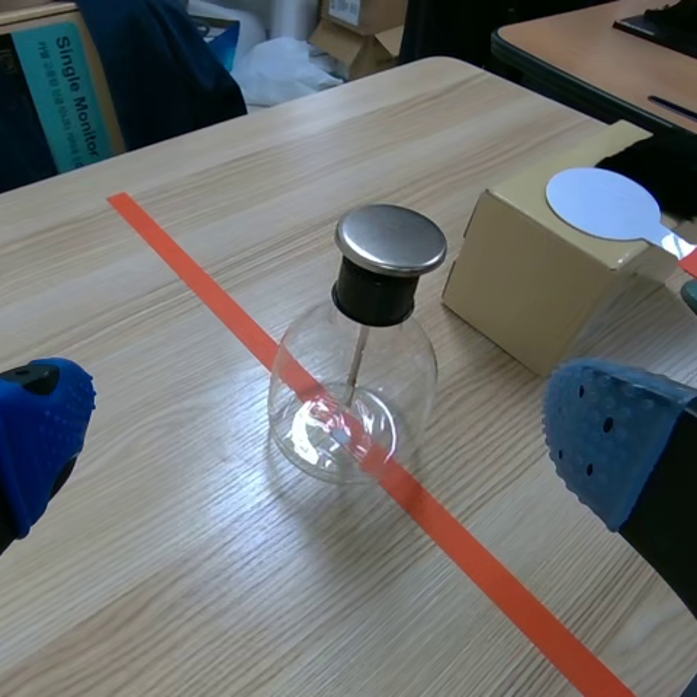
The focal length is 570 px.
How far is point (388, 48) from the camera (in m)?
1.875
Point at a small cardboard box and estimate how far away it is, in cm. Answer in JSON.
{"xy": [529, 282], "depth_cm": 37.2}
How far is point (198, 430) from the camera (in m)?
0.361
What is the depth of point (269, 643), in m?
0.283
